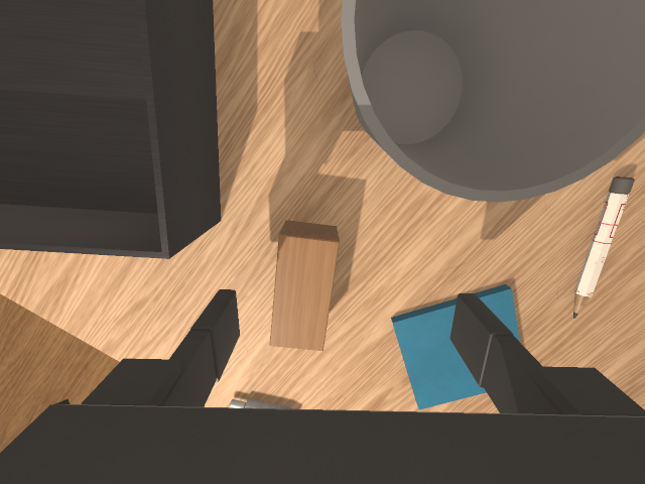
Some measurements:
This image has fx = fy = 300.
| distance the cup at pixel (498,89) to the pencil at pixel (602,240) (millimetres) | 123 |
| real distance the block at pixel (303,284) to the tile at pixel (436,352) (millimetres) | 112 |
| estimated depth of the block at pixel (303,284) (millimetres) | 158 |
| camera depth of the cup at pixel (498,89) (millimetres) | 130 |
